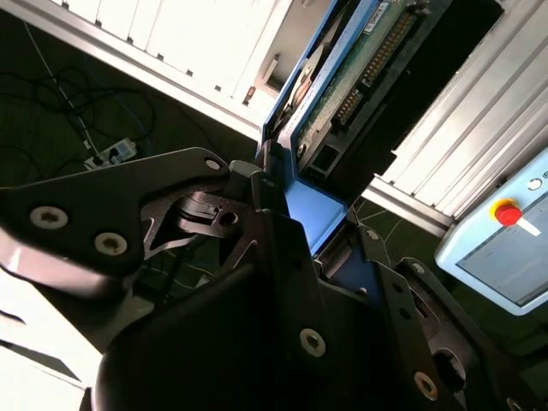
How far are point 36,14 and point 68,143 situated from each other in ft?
3.65

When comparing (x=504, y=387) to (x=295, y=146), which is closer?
(x=504, y=387)

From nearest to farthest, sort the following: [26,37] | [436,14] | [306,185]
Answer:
[436,14] → [306,185] → [26,37]

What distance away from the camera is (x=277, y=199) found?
0.11 metres

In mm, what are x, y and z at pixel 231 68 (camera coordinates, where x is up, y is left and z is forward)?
(171, 52, 426)

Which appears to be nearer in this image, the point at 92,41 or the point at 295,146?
the point at 295,146

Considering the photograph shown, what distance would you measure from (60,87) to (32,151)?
0.32 m

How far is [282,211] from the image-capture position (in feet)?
0.35

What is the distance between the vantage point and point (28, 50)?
3.965 feet

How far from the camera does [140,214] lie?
84 millimetres

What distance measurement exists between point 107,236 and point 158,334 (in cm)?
2.4

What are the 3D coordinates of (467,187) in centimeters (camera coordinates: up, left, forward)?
(2.5, -28.7, 49.6)

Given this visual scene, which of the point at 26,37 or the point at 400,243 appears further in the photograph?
the point at 400,243

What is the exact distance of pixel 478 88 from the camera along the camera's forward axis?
0.43m

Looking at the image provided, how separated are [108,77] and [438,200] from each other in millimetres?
1223

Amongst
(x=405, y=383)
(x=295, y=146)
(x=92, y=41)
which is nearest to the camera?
(x=405, y=383)

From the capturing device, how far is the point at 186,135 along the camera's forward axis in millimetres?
1343

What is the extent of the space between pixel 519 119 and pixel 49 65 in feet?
4.74

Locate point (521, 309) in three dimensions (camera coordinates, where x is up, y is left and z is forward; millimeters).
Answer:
(-178, -417, 563)

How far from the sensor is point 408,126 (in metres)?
0.11

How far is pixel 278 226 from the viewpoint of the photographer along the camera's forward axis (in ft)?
0.31

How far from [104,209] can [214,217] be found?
4.0 cm

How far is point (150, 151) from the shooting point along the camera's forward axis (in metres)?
1.38
